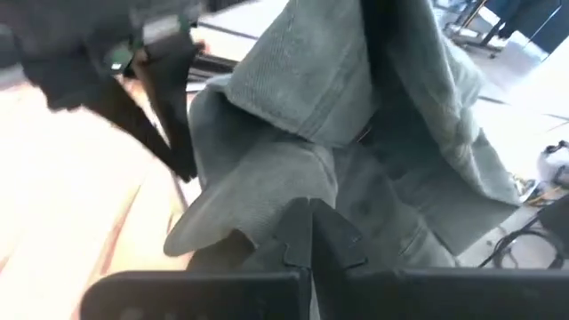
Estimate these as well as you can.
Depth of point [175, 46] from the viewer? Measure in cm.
13.1 cm.
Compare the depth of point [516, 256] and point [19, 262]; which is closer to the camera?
Point [19, 262].
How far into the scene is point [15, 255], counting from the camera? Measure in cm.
21.3 cm.
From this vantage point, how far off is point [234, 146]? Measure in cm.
14.1 cm.
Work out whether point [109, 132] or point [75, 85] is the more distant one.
Point [109, 132].
